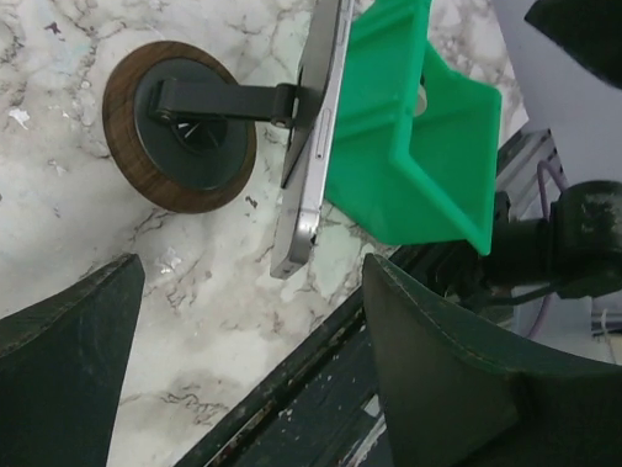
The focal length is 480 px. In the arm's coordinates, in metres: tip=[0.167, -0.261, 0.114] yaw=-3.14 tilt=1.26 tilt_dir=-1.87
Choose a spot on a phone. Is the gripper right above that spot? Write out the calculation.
Phone: pixel (320, 74)
Spot straight below the gripper: (108, 288)
Error right in the image ≈ 0.021 m
Error up in the image ≈ 0.069 m
Image right, in the arm's axes = (cos(yaw), sin(yaw)) = (cos(-3.14), sin(-3.14)) = (-1.000, -0.002)
Image up, in the arm's axes = (-sin(yaw), cos(yaw)) = (0.002, -1.000)
Move = error right · image right + error up · image up = 0.021 · (-1.000, -0.002) + 0.069 · (0.002, -1.000) = (-0.021, -0.069) m
Target = tip + move = (0.167, -0.261) + (-0.021, -0.069) = (0.146, -0.330) m
Length of the move = √((-0.021)² + (-0.069)²) = 0.072 m
Lined up (within 0.02 m)? 0.072 ≥ 0.02, so no
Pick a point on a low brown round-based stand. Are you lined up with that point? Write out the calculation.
Low brown round-based stand: pixel (186, 176)
Spot straight below the gripper: (108, 288)
Error right in the image ≈ 0.031 m
Error up in the image ≈ 0.058 m
Image right, in the arm's axes = (cos(yaw), sin(yaw)) = (cos(-3.14), sin(-3.14)) = (-1.000, -0.002)
Image up, in the arm's axes = (-sin(yaw), cos(yaw)) = (0.002, -1.000)
Move = error right · image right + error up · image up = 0.031 · (-1.000, -0.002) + 0.058 · (0.002, -1.000) = (-0.031, -0.058) m
Target = tip + move = (0.167, -0.261) + (-0.031, -0.058) = (0.136, -0.319) m
Length of the move = √((-0.031)² + (-0.058)²) = 0.066 m
Lined up (within 0.02 m)? 0.066 ≥ 0.02, so no
